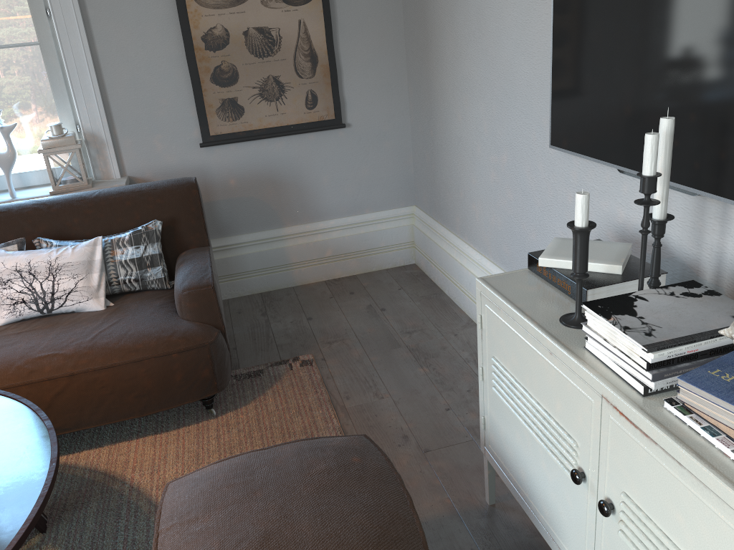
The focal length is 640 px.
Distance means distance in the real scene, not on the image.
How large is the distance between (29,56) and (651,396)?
10.3ft

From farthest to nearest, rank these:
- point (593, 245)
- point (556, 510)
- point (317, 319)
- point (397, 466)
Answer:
1. point (317, 319)
2. point (397, 466)
3. point (593, 245)
4. point (556, 510)

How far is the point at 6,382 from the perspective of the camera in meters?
2.20

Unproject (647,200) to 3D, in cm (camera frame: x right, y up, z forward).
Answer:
(56, 14, 127)

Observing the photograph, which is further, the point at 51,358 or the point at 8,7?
the point at 8,7

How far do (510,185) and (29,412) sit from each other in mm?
1869

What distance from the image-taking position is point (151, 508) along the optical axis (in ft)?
6.82

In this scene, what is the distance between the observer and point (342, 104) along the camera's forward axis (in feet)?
11.5

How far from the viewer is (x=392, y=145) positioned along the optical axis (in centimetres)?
365

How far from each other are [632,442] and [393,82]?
9.08 feet

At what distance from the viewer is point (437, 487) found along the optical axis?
206cm

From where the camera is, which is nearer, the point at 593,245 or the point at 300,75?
the point at 593,245

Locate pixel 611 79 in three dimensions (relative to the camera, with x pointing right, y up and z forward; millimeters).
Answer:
(677, 533, 1764)

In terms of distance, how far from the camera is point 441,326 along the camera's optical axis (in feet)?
10.1

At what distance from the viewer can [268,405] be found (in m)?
2.58

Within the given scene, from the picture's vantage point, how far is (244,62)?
3.25 metres

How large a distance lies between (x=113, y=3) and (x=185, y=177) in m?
0.94

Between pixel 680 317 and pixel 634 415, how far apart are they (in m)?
0.22

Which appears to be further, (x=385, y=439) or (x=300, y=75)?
(x=300, y=75)

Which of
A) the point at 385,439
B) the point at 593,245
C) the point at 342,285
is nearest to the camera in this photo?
the point at 593,245

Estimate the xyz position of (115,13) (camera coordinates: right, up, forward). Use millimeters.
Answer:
(-1213, 1238, 3061)

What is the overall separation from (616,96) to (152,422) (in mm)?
2047

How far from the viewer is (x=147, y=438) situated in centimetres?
244
